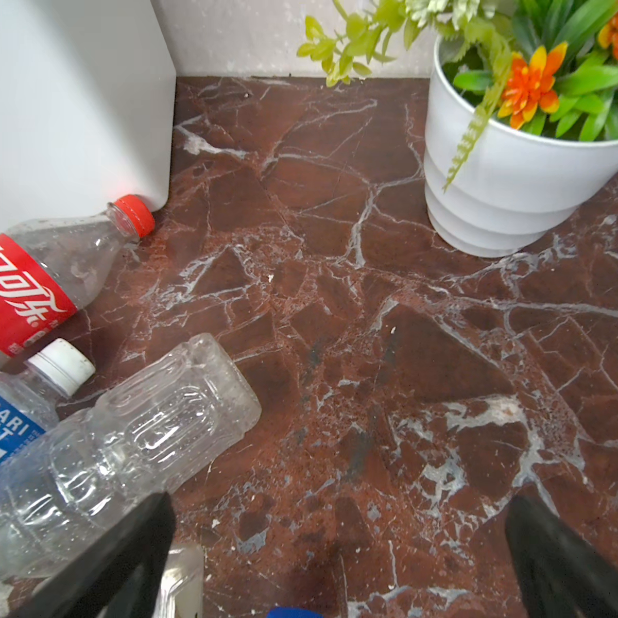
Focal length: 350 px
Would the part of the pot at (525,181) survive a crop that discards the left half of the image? yes
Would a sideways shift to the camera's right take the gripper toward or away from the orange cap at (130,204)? away from
